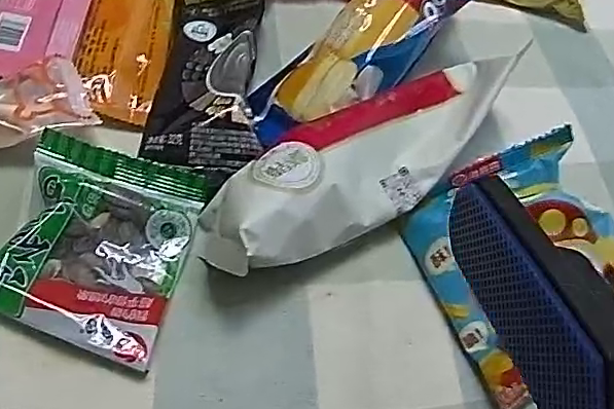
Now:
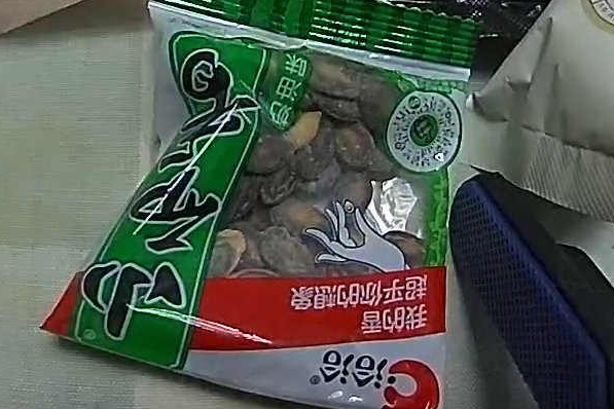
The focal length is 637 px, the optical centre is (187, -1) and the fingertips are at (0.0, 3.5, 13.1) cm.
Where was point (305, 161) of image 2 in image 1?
[98, 235]
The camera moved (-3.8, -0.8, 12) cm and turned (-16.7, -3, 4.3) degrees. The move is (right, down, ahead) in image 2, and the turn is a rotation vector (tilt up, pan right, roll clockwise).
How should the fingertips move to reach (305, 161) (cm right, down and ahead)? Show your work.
Match in image 1: (98, 235)
Lens distortion: too large to triangulate
Estimated depth ≈ 10.5 cm
Right of the camera = (x − centre x) × depth / focal length = (305 − 187) × 10.5 / 637 = 1.9 cm
Down from the camera = (y − centre y) × depth / focal length = (161 − (-1)) × 10.5 / 637 = 2.7 cm
From the fingertips = (right, down, depth) − fingertips = (1.9, 2.7, 10.5) − (0.0, 3.5, 13.1) = (1.9, -0.8, -2.6) cm
Between the fingers? maybe
